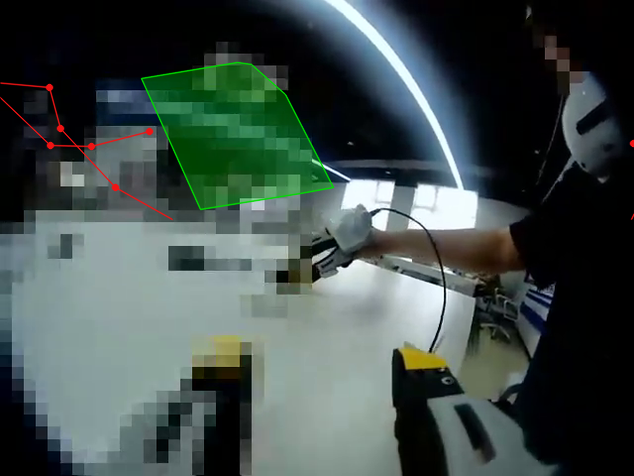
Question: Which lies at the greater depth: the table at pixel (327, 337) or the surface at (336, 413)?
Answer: the table at pixel (327, 337)

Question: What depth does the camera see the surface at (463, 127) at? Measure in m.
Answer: 2.177 metres

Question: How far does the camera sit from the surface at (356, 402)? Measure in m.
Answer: 0.137 metres

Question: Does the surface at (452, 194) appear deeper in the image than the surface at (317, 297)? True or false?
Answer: true

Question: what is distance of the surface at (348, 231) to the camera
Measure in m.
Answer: 0.343 metres

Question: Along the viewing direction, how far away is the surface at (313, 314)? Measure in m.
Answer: 0.303 metres

